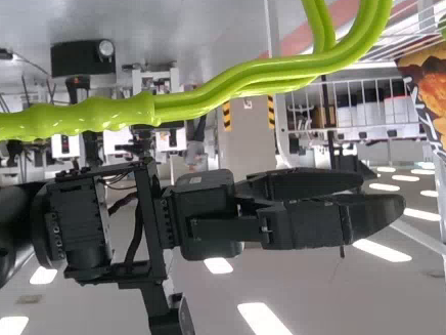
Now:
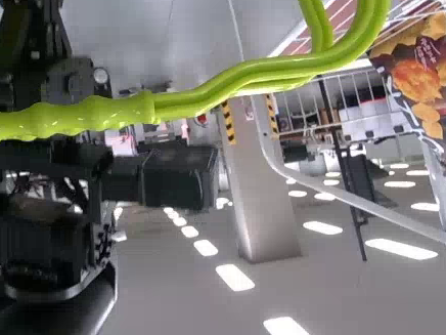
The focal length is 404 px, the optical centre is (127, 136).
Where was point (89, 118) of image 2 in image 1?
moved
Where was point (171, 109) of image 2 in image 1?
moved
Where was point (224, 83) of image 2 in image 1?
moved
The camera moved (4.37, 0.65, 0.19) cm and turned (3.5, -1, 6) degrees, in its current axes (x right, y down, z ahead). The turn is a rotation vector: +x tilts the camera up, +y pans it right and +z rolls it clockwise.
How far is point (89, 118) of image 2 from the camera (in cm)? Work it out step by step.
Same point in image 1: it moved, so can't triangulate
Estimated depth ≈ 15.1 cm
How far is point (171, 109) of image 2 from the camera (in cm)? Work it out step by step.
Same point in image 1: it moved, so can't triangulate
Estimated depth ≈ 16.1 cm
